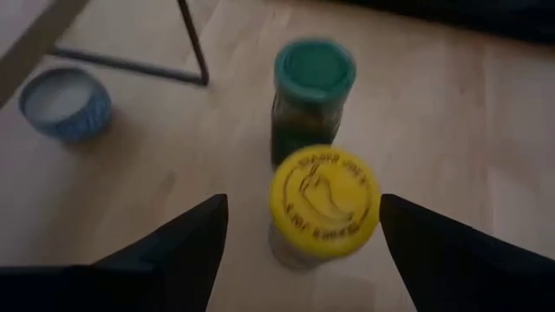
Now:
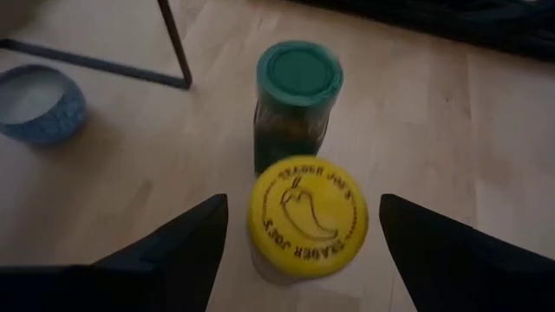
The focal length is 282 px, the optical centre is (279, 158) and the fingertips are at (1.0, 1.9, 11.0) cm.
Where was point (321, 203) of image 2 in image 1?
[337, 188]
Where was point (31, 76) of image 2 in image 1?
[63, 78]
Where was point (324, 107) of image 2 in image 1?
[339, 100]
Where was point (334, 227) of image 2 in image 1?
[349, 210]
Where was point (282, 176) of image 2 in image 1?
[300, 164]
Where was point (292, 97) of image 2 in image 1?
[308, 91]
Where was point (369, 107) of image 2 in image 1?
[383, 99]
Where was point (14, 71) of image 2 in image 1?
[48, 73]
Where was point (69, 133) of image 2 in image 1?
[97, 129]
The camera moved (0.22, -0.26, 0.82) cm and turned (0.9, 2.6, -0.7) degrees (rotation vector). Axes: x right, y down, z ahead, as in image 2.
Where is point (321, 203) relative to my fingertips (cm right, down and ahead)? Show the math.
Same point in image 1: (337, 188)
Lens distortion: small
With the camera's turn undone = (337, 188) rotated by (-0.9, -2.6, 0.7) degrees = (323, 193)
Disparity in y = 193 - 203 = -10 px
Pixels from centre = 193 - 158 = 35 px
Depth = (focal length * move down - pixels from centre * move ahead) / disparity = (282 * (-0.26) - 35 * 0.82) / (-10) = (-73.32 - 28.7) / (-10) = -102.02 / (-10) = 10.2 cm
Right of the camera = (x - centre x) * depth / focal length = (321 - 279) * 10.2 / 282 = 1.5 cm
Down from the camera = (y - centre y) * depth / focal length = (203 - 158) * 10.2 / 282 = 1.6 cm
Offset = (right, down, depth) - fingertips = (1.5, 1.6, 10.2) - (1.0, 1.9, 11.0) = (0.5, -0.3, -0.8) cm
Between the fingers? yes
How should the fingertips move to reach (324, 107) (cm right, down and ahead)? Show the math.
Same point in image 1: (339, 100)
Lens distortion: small
With the camera's turn undone = (339, 100) rotated by (-0.9, -2.6, 0.7) degrees = (326, 106)
Disparity in x = 326 - 324 = 2 px, too small to triangulate
Depth: about 13.3 cm
Right of the camera = (x - centre x) * depth / focal length = (324 - 279) * 13.3 / 282 = 2.1 cm
Down from the camera = (y - centre y) * depth / focal length = (107 - 158) * 13.3 / 282 = -2.4 cm
Offset = (right, down, depth) - fingertips = (2.1, -2.4, 13.3) - (1.0, 1.9, 11.0) = (1.1, -4.3, 2.3) cm
Between the fingers? no
